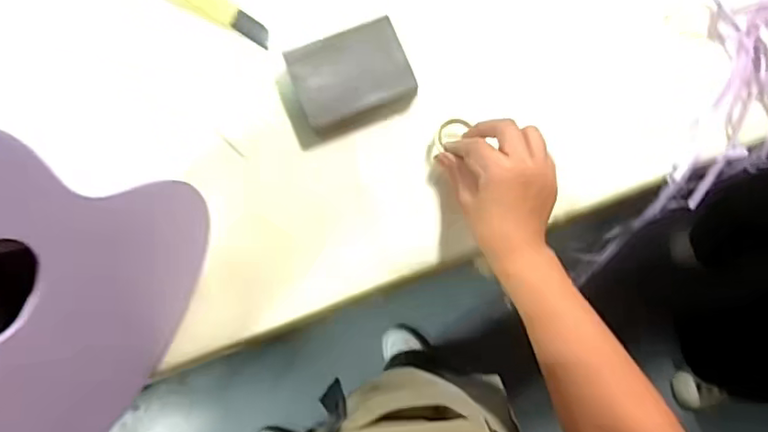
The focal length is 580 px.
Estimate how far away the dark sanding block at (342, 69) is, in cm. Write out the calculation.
Endpoints: (292, 100), (406, 56)
Actual size: about 10.5 cm
Size in the image = sqrt((406 - 292)^2 + (100 - 56)^2) = 122 px
Distance = focal length * actual size / size in the image = 580 * 10.5 / 122 = 49.9 cm
